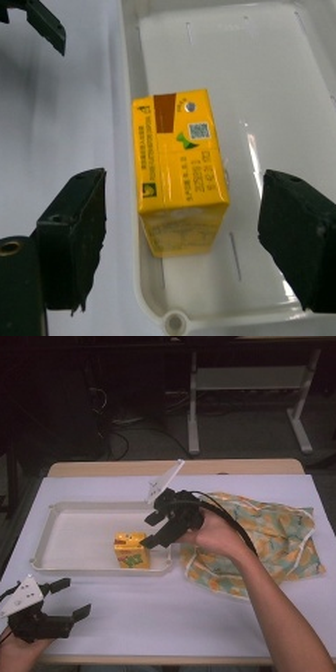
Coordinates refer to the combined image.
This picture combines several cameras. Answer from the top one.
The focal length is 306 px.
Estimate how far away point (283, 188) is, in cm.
8.6
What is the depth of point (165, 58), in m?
0.320
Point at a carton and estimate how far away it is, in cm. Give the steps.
Location: (179, 168)
Opposite edges: (137, 178), (223, 168)
Span in the image = sqrt((223 - 137)**2 + (178 - 168)**2) = 87 px
Real span ~ 3.9 cm
Distance from the camera = focal length * real span / span in the image = 306 * 3.9 / 87 = 13.7 cm
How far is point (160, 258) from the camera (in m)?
0.228
